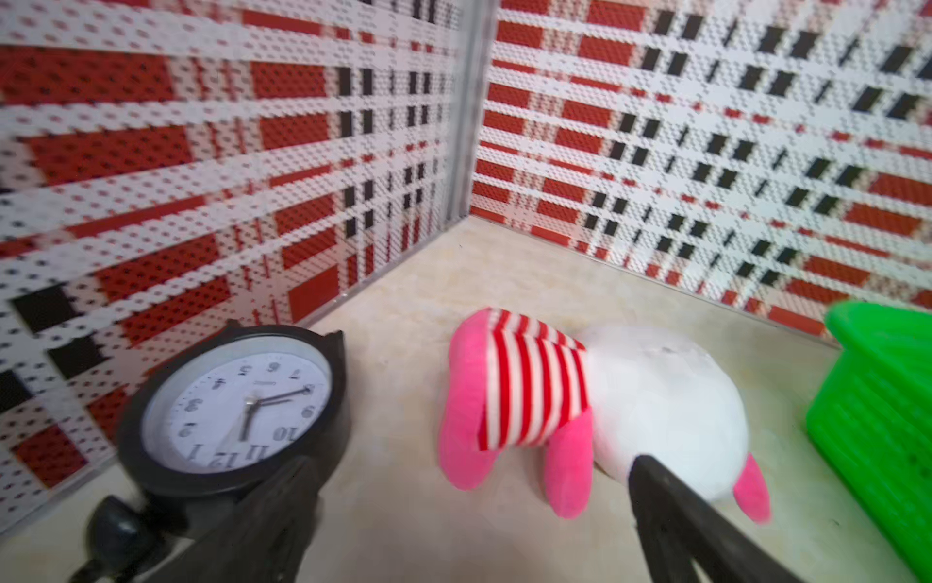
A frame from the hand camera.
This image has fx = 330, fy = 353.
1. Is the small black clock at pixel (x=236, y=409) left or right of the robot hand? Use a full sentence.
Relative to the gripper, the small black clock at pixel (x=236, y=409) is on the left.
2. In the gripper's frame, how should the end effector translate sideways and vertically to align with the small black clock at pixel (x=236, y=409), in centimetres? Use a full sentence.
The in-plane displacement from the gripper axis to the small black clock at pixel (x=236, y=409) amounts to 13.2 centimetres left and 5.1 centimetres down.
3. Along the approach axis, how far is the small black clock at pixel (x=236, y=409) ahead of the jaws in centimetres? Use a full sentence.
The axial distance from the jaws to the small black clock at pixel (x=236, y=409) is 7.3 centimetres.
